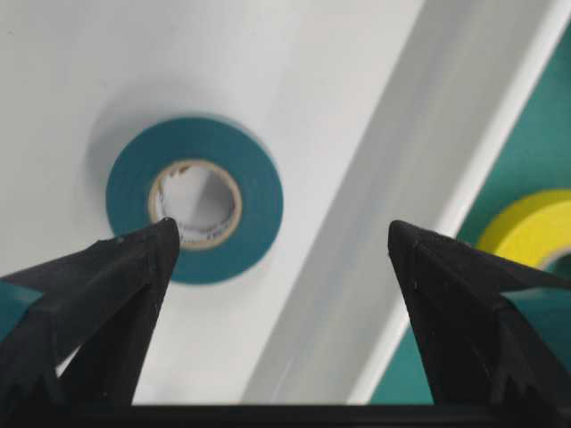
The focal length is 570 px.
Estimate depth: the tape @ (194, 197). Measure in cm. If it isn't there, say not visible.
24.1
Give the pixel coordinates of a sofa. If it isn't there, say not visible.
not visible
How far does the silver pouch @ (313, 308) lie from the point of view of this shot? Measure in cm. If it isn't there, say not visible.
not visible
